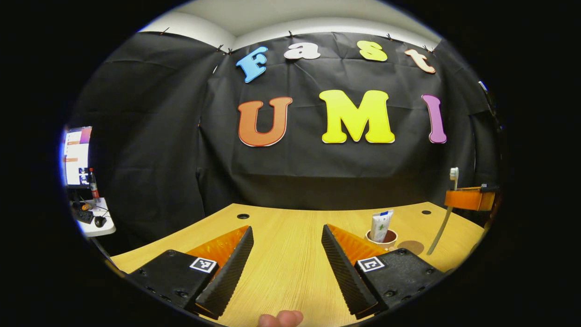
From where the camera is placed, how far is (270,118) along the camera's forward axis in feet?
2.152

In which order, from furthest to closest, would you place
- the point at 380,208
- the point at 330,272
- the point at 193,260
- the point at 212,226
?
the point at 380,208 > the point at 212,226 > the point at 330,272 > the point at 193,260

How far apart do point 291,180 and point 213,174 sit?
404 millimetres

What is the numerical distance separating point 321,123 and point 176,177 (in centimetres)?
71.6

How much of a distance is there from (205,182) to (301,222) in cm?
53.3

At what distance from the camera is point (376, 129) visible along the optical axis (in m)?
0.553

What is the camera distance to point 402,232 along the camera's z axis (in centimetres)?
31.4

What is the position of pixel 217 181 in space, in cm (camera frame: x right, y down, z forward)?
(-36.8, 10.3, 68.7)

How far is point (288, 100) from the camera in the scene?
2.102 ft

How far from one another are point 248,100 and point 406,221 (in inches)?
36.37

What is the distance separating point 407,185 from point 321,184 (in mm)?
415

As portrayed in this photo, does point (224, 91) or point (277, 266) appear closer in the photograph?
point (277, 266)

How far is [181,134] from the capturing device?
0.564 metres

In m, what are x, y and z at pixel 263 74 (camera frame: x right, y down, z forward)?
(-0.142, -0.554, 0.667)

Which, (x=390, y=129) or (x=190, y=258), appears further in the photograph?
(x=390, y=129)

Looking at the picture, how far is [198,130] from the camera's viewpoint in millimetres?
666

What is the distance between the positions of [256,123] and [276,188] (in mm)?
357

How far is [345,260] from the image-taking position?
7.3cm

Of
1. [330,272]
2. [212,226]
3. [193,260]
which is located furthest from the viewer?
[212,226]

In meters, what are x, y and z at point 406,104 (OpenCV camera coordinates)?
(0.564, -0.332, 0.505)

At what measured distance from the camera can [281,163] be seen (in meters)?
0.635

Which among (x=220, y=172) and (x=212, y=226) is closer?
(x=212, y=226)

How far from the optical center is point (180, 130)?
0.556m
